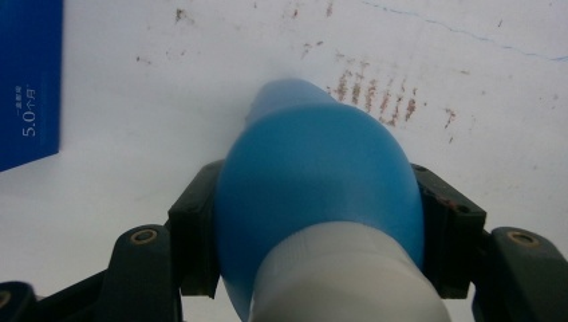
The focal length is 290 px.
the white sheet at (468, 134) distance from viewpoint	231 mm.
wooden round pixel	Wooden round not found.
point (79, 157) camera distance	222 mm.
